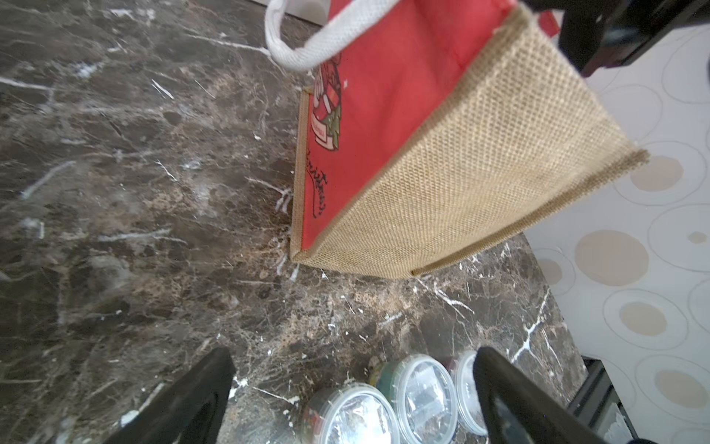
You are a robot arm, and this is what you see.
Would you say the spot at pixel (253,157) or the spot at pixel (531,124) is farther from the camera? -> spot at pixel (253,157)
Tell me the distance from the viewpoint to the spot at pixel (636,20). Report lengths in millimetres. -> 135
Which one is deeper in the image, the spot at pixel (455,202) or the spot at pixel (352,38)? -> spot at pixel (455,202)
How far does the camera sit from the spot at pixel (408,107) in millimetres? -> 146
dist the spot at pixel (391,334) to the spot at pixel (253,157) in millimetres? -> 258
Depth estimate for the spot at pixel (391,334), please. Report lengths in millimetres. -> 299
